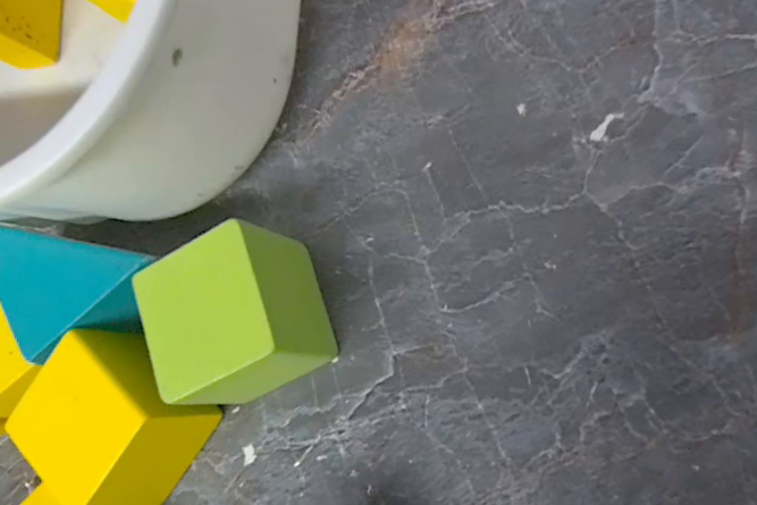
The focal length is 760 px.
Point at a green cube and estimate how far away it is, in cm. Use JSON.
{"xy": [235, 319], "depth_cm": 16.3}
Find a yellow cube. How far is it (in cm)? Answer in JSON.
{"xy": [106, 443], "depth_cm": 17.0}
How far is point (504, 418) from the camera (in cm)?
17.3
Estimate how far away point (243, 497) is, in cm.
19.1
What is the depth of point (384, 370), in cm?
18.3
